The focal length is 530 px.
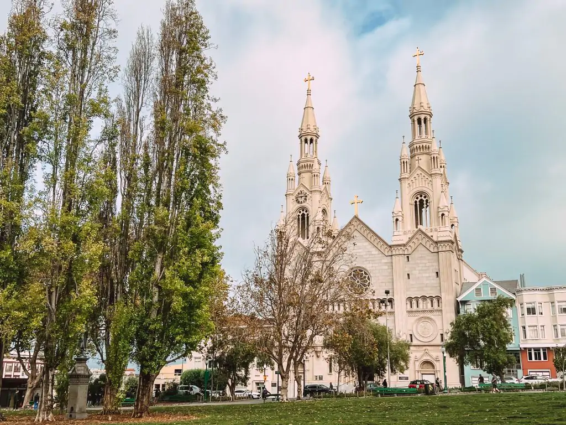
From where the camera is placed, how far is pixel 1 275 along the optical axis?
2214 centimetres

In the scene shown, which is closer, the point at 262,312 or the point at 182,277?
the point at 182,277

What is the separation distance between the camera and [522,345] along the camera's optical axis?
196 feet

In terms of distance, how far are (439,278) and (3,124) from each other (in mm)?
51904

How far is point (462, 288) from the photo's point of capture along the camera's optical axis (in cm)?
6588

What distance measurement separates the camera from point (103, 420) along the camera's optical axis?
21.9 metres

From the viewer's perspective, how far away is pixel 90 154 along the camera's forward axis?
24547 millimetres

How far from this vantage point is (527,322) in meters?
60.9

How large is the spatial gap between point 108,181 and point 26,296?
8.28m

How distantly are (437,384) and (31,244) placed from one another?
37.8m

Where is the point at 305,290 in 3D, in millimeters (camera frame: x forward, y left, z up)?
(39375, -1718, -5859)

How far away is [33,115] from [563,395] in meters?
29.6

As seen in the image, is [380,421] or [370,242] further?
[370,242]

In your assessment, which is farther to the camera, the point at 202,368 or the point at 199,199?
the point at 202,368

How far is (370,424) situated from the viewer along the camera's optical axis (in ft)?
57.7

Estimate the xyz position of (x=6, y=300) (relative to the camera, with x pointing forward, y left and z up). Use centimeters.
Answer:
(2139, 1124, -359)

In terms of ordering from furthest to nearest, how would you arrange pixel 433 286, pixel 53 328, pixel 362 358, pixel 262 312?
pixel 433 286 → pixel 362 358 → pixel 262 312 → pixel 53 328

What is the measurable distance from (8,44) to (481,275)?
69.7m

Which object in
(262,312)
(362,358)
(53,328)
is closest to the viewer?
(53,328)

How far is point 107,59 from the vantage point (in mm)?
26625

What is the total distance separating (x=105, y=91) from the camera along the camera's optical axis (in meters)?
26.1

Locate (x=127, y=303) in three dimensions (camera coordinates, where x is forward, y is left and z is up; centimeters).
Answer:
(2603, 771, -450)

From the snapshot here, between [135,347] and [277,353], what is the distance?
612 inches
